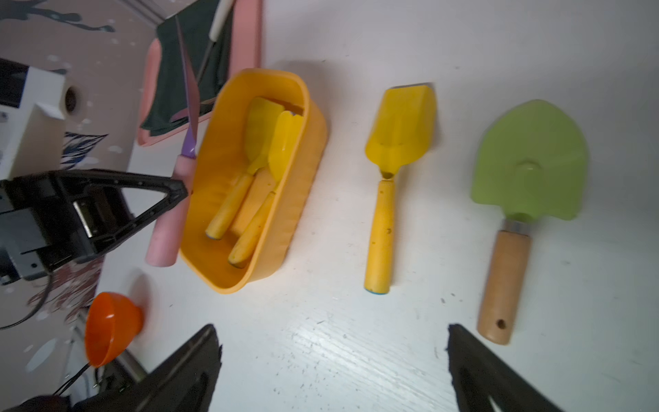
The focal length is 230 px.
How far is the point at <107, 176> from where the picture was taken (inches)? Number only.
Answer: 6.9
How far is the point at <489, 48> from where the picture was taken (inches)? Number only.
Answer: 9.0
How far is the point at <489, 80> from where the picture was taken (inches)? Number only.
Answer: 8.8
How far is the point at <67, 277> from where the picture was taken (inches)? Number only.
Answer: 21.5
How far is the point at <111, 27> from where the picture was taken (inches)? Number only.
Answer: 21.4
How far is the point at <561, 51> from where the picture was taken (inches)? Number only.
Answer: 7.9
